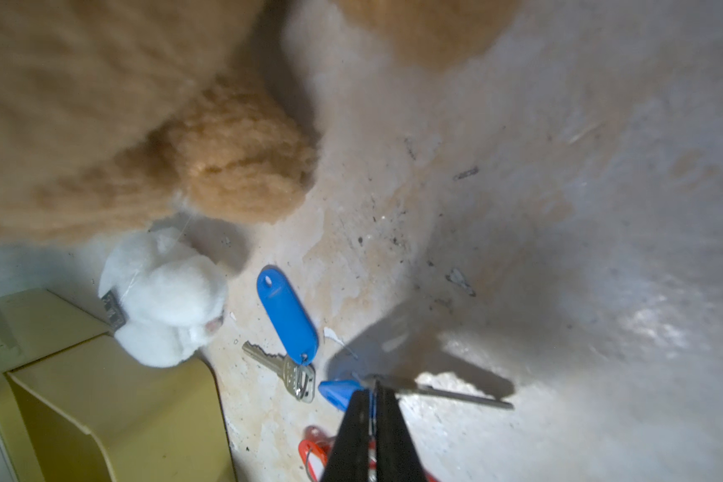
the white plush left/right of gripper ... left
Up/down (gripper camera) from the gripper's centerline to the white plush ... up
